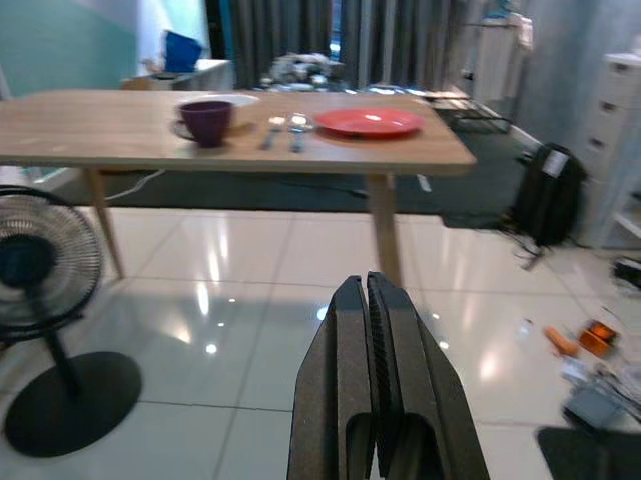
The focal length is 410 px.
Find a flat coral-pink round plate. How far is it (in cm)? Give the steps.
Location: (370, 121)
Endpoints: (316, 124), (423, 124)
Apparent size = 423 - 316 = 107 px
Physical size ~ 19.3 cm
Distance = focal length * physical size / apparent size = 410 * 19.3 / 107 = 74.0 cm
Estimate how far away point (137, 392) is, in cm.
104.8
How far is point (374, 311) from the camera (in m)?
0.087
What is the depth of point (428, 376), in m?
0.073
